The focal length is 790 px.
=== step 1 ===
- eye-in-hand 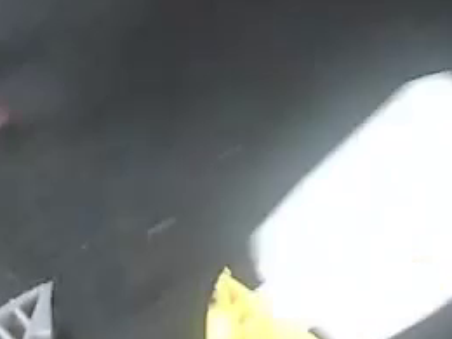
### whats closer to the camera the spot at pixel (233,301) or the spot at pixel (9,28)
The spot at pixel (233,301), it seems.

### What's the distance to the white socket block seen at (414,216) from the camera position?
The depth is 0.17 m.

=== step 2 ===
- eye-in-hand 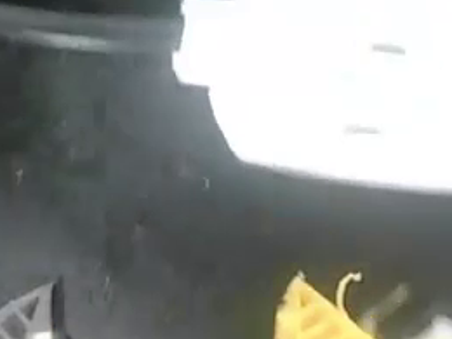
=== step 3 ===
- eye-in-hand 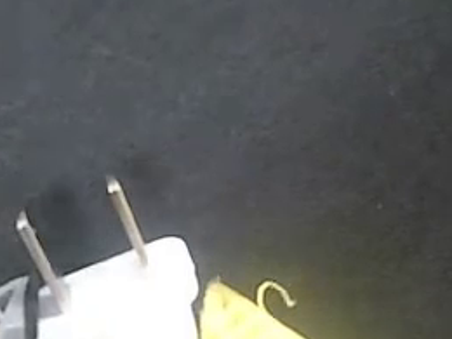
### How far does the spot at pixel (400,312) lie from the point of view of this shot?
Its depth is about 0.14 m.

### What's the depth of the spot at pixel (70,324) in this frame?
I'd estimate 0.12 m.

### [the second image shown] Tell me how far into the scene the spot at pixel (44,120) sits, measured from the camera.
The spot at pixel (44,120) sits about 0.13 m away.

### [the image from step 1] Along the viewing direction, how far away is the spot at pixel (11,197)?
The depth is 0.16 m.

